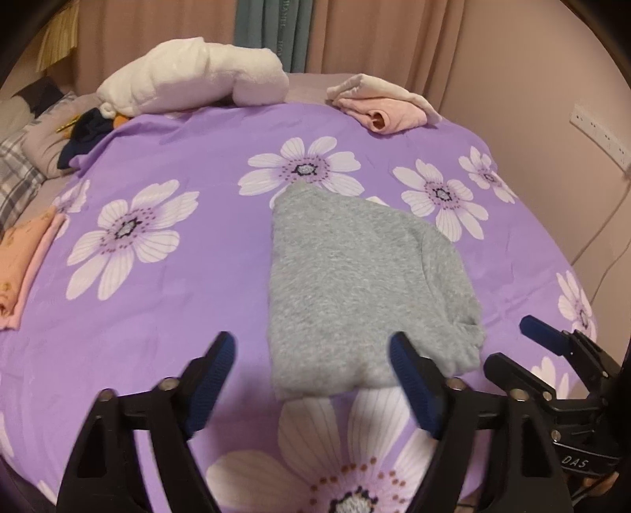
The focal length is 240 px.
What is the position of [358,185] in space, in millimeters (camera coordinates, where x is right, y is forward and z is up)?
(81, 421, 157)

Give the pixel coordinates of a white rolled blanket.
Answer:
(189,83)

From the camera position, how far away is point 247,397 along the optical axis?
0.190 meters

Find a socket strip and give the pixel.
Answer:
[600, 132]

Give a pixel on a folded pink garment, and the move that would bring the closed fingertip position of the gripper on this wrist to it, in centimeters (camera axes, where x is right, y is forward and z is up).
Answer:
(387,111), offset (17.5, 34.6, 42.1)

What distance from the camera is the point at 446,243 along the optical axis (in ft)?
0.916

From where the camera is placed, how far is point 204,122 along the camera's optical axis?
454 millimetres

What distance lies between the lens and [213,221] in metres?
0.324

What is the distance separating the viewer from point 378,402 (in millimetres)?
197

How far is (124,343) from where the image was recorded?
19.7 centimetres

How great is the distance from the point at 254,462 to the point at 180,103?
67.9 cm

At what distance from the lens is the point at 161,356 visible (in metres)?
0.199

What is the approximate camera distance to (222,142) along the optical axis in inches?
18.27

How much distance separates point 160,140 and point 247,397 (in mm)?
579

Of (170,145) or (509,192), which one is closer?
(170,145)

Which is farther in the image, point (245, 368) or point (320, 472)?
point (245, 368)

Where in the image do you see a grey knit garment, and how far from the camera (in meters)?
[355, 292], 0.227 meters

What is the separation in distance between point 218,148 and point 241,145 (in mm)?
53

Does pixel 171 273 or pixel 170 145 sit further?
pixel 170 145

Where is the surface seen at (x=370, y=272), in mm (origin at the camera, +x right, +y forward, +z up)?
(58, 248, 0)

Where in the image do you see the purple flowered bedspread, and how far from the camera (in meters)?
[166, 300], 0.239 meters

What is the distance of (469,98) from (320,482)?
65.85 inches
